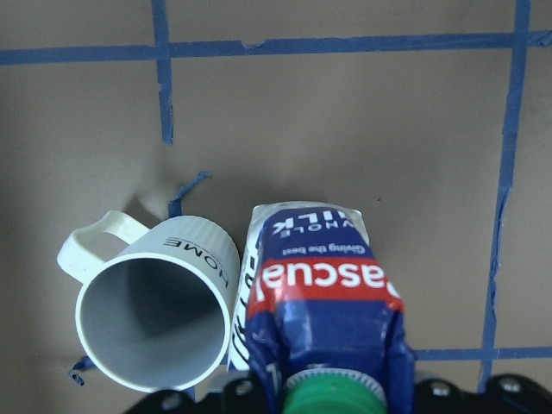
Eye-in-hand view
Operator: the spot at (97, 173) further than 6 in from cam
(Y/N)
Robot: Y
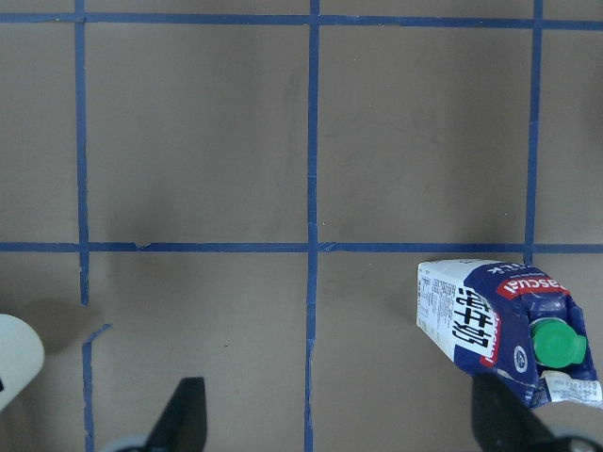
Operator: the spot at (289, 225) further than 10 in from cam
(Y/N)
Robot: Y
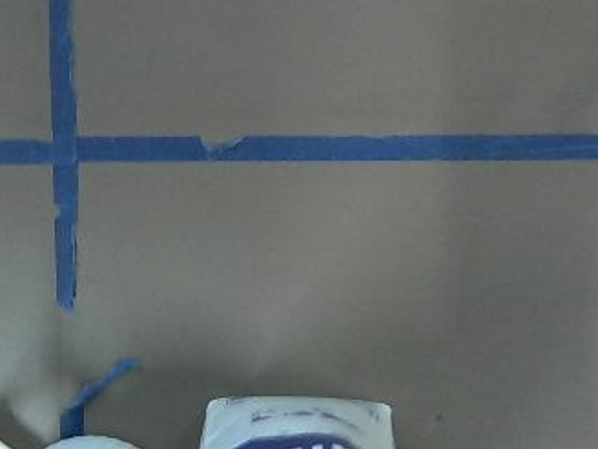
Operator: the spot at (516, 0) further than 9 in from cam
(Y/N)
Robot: Y
